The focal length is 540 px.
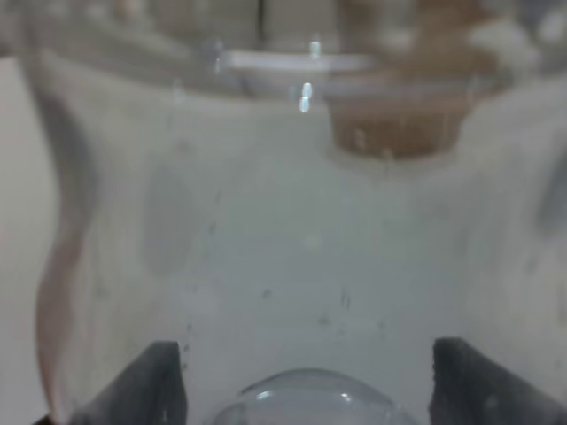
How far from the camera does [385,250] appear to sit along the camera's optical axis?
7.73 inches

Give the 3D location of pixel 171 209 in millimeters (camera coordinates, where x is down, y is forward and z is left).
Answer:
(-2, 212, 46)

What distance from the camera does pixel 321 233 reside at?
0.662 feet

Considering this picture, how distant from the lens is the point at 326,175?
0.703ft

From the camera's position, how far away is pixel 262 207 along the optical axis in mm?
210

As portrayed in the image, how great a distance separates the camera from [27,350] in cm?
16.0

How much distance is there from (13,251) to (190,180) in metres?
0.069

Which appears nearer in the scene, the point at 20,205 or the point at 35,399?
the point at 35,399

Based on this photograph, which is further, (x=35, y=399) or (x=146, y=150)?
(x=146, y=150)

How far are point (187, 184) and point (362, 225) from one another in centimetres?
7.2

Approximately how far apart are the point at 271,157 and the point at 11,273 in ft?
0.341

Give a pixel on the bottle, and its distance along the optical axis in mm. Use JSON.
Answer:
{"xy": [293, 249], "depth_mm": 198}

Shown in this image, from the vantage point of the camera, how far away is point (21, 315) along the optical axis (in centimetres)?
17.0

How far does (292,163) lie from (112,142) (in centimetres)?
7.7

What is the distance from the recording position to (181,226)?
0.680 feet

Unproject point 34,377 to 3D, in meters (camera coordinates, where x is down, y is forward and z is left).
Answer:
(0.046, 0.154, 0.072)

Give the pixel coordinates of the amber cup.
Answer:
(394, 133)

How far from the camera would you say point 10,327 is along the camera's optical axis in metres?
0.165
